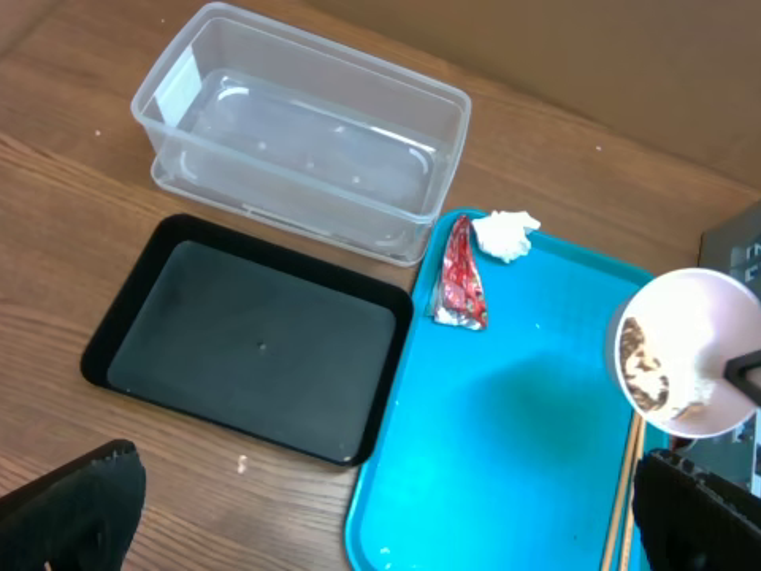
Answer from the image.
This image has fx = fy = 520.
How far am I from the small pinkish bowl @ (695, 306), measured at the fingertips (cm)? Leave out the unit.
41
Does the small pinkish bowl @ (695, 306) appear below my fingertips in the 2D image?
no
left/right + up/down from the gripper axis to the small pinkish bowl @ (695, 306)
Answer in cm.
right: 25, then down: 13
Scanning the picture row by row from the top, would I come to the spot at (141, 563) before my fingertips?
no
